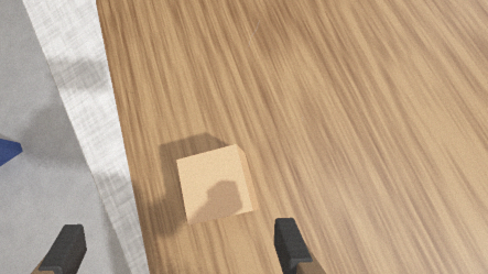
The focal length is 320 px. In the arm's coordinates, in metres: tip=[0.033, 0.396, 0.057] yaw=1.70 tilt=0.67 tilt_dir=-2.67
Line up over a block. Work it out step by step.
Block: pixel (216, 185)
Spot straight below the gripper: (222, 222)
Offset right in the image ≈ 0.006 m
Offset up in the image ≈ 0.022 m
Image right, in the arm's axes = (cos(yaw), sin(yaw)) = (cos(1.70), sin(1.70)) = (-0.129, 0.992)
Image up, in the arm's axes = (-sin(yaw), cos(yaw)) = (-0.992, -0.129)
Move = offset right × image right + offset up × image up = 0.006 × (-0.129, 0.992) + 0.022 × (-0.992, -0.129) = (-0.023, 0.003) m
New position = tip + move = (0.033, 0.396) + (-0.023, 0.003) = (0.010, 0.399) m
Length of the move = √((-0.023)² + 0.003²) = 0.023 m
Lined up before the move (within 0.02 m)? 0.023 ≥ 0.02, so no
